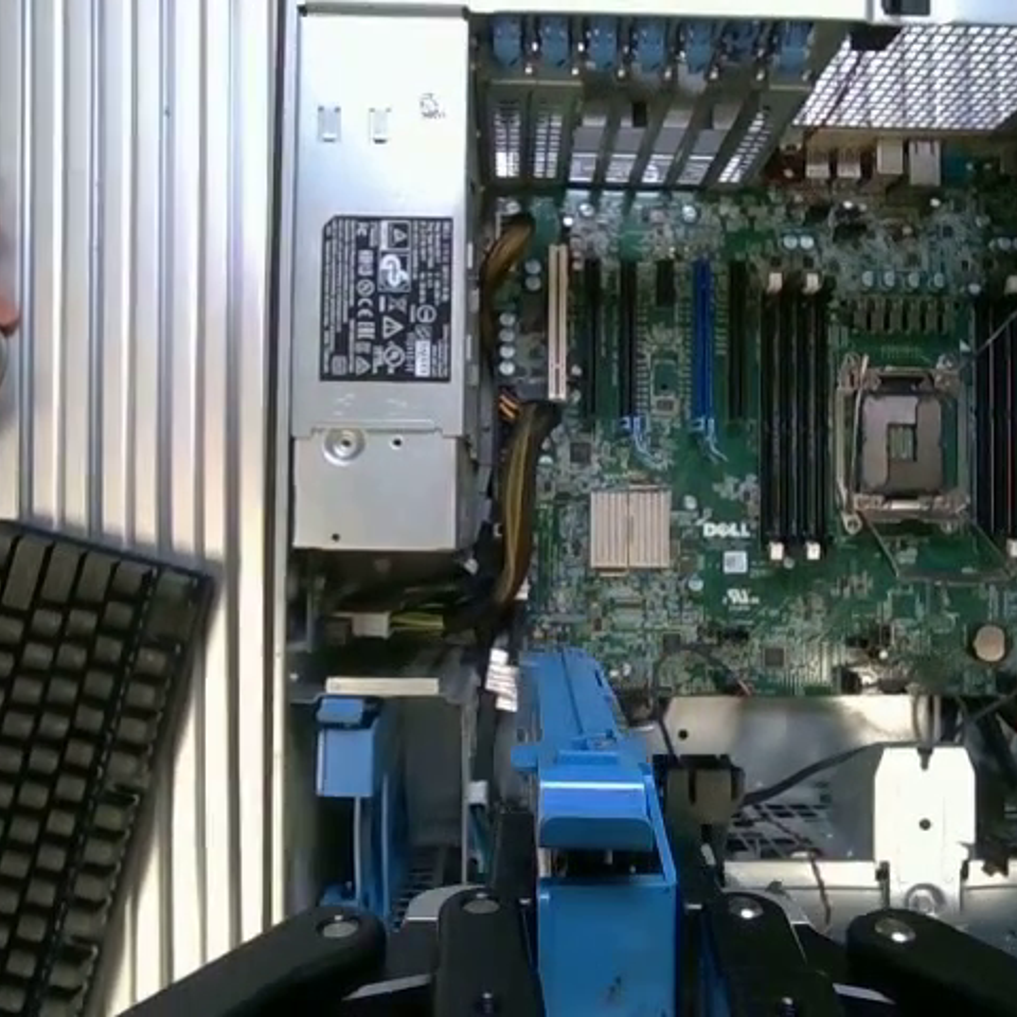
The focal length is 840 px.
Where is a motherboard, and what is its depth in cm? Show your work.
Pixel: (797, 492)
Edge pixels: (775, 180), (779, 693)
Apparent span = sqrt((779 - 775)**2 + (693 - 180)**2) = 513 px
Real span ~ 29.3 cm
Distance from the camera = focal length * real span / apparent span = 840 * 29.3 / 513 = 48.0 cm
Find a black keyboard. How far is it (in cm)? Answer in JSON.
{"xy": [77, 634], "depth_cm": 45.3}
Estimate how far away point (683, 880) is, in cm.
11.0
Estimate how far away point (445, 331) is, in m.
0.32
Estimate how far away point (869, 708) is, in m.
0.48
